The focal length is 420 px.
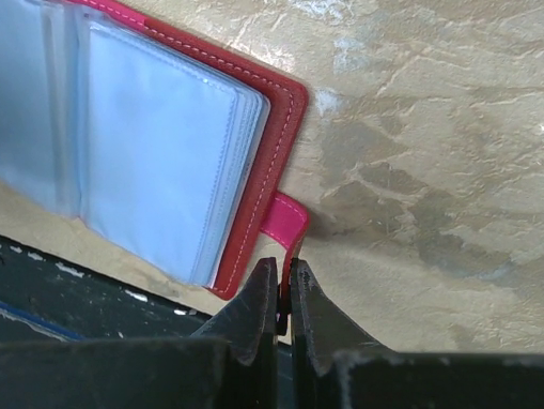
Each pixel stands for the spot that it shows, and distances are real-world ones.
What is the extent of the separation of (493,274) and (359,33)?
0.302ft

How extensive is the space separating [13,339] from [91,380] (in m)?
0.321

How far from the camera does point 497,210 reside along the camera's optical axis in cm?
12.9

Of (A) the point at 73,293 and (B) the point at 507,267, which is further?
(A) the point at 73,293

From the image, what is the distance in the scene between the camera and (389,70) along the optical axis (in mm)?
120

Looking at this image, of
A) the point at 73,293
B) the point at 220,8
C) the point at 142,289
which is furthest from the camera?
the point at 73,293

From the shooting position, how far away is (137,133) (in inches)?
6.01

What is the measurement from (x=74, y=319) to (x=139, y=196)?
135 millimetres

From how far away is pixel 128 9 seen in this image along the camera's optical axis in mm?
139

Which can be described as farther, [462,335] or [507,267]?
[462,335]

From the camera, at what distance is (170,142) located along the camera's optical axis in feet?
0.489

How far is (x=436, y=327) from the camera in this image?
163 mm

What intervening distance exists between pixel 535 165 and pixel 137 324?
0.682ft

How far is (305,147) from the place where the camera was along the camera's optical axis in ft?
0.468

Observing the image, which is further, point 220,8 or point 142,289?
point 142,289

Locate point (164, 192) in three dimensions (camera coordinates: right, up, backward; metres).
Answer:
(-0.041, 0.005, -0.163)

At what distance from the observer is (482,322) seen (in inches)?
6.04

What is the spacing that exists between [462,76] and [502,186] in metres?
0.036

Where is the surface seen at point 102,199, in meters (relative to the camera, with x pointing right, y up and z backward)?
(-0.072, 0.002, -0.180)

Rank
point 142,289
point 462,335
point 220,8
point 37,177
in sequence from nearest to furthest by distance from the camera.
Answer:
point 220,8 → point 462,335 → point 37,177 → point 142,289

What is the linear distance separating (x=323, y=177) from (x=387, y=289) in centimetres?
5.3

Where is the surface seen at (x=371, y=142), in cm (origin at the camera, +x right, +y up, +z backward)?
(3.2, 2.0, -13.3)

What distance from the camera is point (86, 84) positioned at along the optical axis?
0.150 meters
